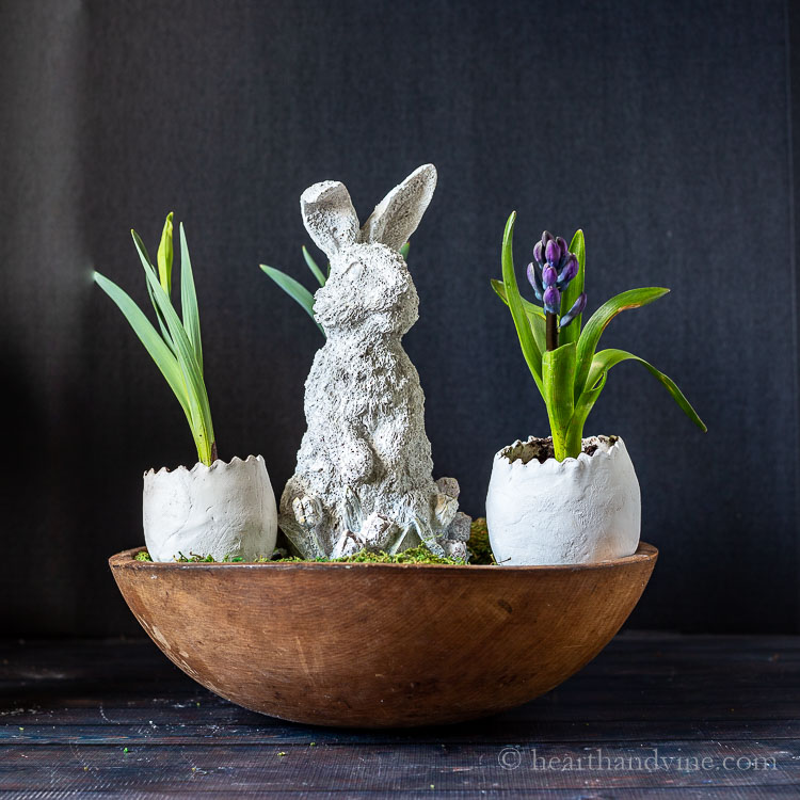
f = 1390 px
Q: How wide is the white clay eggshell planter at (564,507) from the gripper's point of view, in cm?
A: 10 cm
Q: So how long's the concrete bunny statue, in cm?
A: 25 cm
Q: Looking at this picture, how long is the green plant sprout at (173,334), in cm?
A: 17 cm
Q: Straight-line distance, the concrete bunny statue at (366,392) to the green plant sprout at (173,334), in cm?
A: 14 cm
